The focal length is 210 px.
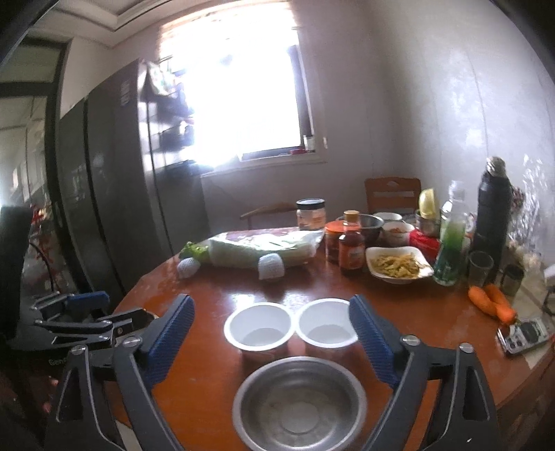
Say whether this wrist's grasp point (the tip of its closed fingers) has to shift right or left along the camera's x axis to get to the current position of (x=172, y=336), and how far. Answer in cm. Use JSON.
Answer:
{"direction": "left", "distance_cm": 5.0}

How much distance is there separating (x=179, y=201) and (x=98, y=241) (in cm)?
63.2

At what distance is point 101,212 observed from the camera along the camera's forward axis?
96.2 cm

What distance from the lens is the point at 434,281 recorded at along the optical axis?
1.298 ft

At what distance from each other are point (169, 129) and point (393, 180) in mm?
1420

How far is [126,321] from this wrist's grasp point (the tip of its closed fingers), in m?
0.124

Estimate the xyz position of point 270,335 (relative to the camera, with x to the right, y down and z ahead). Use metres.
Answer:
(-0.006, 0.165, 0.336)

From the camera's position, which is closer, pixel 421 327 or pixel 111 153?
pixel 421 327

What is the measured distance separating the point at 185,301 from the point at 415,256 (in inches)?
21.86

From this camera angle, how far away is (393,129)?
4.112 feet

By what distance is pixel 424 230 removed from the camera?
0.473 meters

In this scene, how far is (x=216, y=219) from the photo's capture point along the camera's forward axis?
1.588 meters

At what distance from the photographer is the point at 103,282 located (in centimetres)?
116.5

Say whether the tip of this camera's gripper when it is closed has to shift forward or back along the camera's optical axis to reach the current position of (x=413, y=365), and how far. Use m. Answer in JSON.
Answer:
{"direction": "back", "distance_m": 0.070}

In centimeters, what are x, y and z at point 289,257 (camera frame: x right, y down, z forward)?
(3.7, 5.0, 52.6)

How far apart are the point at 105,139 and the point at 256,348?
1.260 meters

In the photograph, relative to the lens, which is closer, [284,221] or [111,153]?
[111,153]

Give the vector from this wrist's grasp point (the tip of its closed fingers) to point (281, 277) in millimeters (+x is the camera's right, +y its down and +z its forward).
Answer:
(16, 57, 365)

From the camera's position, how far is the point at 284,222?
153.1 cm

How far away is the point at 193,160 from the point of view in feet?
3.653

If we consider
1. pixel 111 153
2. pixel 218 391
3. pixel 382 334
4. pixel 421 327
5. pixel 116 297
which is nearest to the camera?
pixel 382 334

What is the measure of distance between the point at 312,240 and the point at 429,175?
1.068 metres

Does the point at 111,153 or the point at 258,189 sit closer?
the point at 111,153

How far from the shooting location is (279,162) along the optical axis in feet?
4.714

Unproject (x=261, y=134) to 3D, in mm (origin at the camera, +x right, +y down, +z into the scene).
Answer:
(-94, -770, 1480)

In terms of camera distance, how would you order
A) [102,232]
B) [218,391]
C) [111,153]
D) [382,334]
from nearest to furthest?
1. [382,334]
2. [218,391]
3. [111,153]
4. [102,232]

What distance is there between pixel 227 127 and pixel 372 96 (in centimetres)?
112.5
